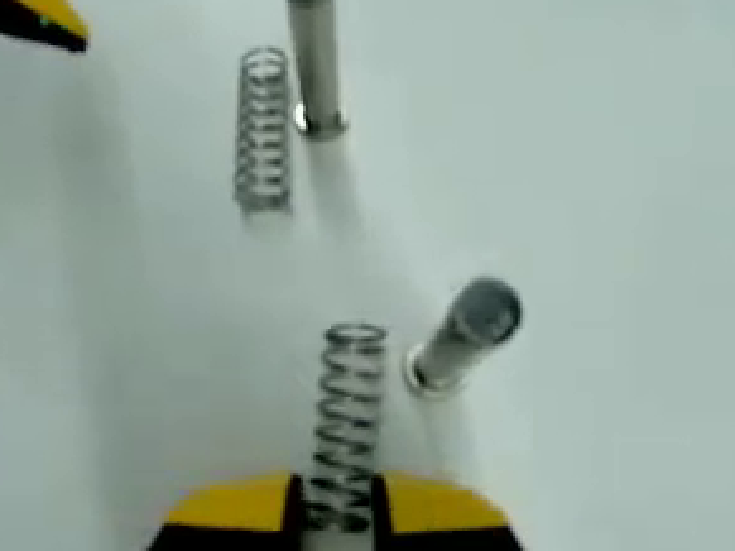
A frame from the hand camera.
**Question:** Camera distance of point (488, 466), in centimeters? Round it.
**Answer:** 13 cm.

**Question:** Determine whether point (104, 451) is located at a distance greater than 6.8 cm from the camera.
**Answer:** Yep.

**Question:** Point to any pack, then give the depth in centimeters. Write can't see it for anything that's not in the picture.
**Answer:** can't see it

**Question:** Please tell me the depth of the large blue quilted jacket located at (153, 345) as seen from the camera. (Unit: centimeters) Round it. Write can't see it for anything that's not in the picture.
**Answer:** can't see it

